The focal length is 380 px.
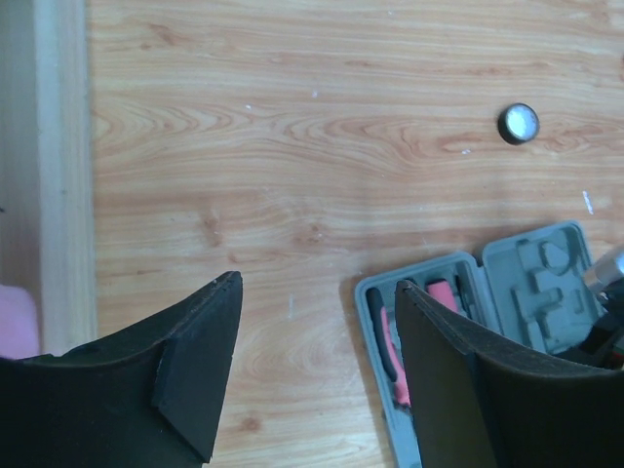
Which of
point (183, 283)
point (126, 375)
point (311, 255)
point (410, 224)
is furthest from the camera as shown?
point (410, 224)

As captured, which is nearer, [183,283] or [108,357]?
[108,357]

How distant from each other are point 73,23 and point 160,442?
13.65 inches

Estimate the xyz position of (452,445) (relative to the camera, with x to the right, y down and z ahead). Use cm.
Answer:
(2.9, 4.4, 8.0)

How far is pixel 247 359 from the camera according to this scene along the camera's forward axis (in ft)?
1.067

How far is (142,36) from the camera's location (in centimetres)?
33.5

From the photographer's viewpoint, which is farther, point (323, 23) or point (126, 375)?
point (323, 23)

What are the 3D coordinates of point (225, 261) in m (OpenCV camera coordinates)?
(-0.080, 0.021, 0.330)

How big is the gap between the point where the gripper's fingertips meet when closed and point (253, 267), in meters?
0.194

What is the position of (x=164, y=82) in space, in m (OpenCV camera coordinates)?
(-0.136, -0.137, 0.335)

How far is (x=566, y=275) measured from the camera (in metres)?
0.387

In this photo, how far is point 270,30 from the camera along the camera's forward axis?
0.361 metres

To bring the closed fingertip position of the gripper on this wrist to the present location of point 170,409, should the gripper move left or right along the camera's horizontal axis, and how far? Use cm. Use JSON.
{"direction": "left", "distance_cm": 3.0}

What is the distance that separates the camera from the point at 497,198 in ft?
1.290

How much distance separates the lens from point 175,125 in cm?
33.3

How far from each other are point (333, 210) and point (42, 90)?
0.241 metres

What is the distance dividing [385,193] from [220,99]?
0.576ft

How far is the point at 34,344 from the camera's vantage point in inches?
9.81

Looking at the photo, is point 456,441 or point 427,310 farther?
point 427,310

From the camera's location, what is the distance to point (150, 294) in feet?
1.032

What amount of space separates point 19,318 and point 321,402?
23.7 centimetres

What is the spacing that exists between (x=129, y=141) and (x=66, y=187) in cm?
7.8

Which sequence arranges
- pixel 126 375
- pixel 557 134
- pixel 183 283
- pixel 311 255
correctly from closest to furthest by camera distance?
pixel 126 375
pixel 183 283
pixel 311 255
pixel 557 134

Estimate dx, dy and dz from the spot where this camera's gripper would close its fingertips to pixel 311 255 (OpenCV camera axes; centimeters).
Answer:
(-0.5, -0.2, 19.7)

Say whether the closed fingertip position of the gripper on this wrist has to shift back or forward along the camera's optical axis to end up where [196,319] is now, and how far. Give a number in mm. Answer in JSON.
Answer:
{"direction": "back", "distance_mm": 53}

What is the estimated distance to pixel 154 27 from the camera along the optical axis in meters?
0.338
